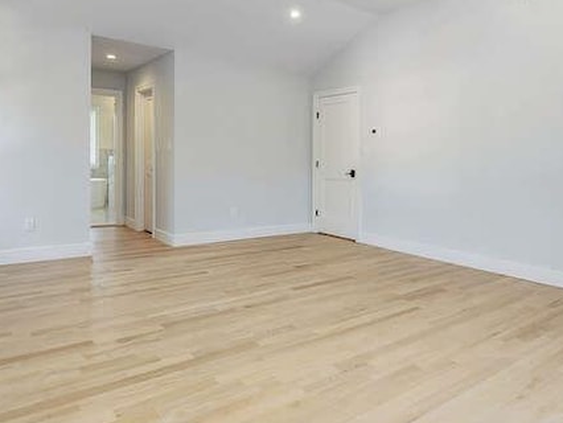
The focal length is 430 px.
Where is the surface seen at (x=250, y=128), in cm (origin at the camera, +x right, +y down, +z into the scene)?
(-43, -114, 579)

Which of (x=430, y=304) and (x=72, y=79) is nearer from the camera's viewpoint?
(x=430, y=304)

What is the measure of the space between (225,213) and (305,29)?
2572 mm

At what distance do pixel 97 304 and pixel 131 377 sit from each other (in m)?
1.20

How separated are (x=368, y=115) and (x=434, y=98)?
3.11ft

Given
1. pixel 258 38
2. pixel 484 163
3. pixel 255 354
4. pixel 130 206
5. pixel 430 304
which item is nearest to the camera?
pixel 255 354

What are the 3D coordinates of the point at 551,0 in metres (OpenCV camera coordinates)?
(2.38, -1.86, 3.69)

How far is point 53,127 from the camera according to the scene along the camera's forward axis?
4.39m

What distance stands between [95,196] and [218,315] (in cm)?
675

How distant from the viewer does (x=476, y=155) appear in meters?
4.36

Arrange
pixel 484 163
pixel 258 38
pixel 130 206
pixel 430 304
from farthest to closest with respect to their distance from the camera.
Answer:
pixel 130 206 > pixel 258 38 > pixel 484 163 > pixel 430 304

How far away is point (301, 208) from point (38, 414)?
4.93 m

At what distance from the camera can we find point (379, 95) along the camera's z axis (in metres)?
5.28

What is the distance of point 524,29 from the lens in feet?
12.8

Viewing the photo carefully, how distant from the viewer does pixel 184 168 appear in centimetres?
529

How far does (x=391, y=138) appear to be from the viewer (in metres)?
5.17

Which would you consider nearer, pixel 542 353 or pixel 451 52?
pixel 542 353

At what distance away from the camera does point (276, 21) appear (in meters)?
4.95

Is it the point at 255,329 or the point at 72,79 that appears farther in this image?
the point at 72,79

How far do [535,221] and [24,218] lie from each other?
495 cm

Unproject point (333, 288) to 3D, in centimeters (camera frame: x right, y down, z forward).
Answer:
(43, 64, 364)

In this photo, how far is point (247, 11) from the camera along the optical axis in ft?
15.2

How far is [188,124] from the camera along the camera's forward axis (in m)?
5.27
